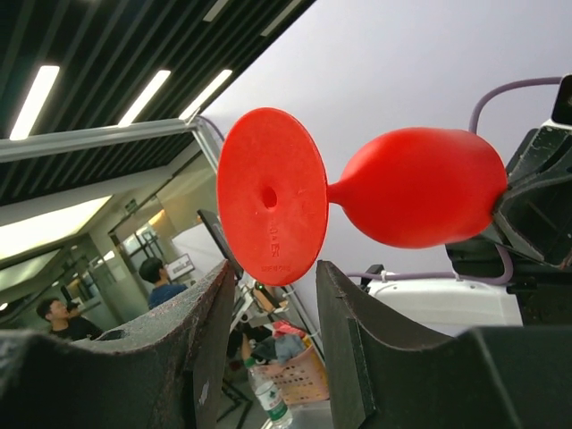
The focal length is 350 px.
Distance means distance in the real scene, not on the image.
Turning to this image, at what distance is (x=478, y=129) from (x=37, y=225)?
530.2cm

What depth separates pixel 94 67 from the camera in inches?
93.68

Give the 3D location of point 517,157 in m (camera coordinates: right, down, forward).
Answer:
(0.194, -0.050, 0.290)

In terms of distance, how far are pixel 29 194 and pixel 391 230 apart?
4720 millimetres

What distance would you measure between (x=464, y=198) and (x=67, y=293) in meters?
6.24

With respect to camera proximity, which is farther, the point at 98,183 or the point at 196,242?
the point at 98,183

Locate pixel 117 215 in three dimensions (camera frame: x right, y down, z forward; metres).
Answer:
(-2.525, -0.025, 5.227)

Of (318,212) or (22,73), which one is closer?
(318,212)

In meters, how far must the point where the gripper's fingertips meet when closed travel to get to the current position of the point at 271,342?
1.03

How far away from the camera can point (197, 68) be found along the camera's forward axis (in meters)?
3.09

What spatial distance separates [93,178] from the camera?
436.2cm

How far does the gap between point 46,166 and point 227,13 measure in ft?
7.91

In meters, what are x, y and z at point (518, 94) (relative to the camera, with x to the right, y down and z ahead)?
(0.401, -0.212, 0.597)

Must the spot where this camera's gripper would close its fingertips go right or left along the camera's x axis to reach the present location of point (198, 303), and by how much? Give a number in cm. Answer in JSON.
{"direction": "left", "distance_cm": 2.0}

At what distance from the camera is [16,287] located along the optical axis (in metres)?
4.88

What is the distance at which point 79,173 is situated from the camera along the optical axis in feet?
13.28

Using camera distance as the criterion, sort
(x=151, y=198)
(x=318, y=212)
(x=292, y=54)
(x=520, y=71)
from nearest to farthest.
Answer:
1. (x=318, y=212)
2. (x=520, y=71)
3. (x=292, y=54)
4. (x=151, y=198)

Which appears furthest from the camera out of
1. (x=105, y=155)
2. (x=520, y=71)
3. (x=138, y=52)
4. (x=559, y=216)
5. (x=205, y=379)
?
(x=105, y=155)

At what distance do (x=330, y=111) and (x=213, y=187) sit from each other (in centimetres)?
387.6

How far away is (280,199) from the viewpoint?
137 millimetres

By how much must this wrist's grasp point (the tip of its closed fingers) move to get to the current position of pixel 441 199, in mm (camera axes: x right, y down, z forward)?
(88, -30, 39)

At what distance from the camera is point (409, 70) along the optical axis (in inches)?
26.61

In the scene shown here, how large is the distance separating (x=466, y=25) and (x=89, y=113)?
3.02m

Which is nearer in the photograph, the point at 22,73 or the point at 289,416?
the point at 289,416

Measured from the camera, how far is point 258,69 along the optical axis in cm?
85.8

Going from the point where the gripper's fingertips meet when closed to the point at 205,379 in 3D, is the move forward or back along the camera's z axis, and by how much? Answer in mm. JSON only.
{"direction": "back", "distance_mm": 63}

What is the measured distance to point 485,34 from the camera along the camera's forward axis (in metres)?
0.59
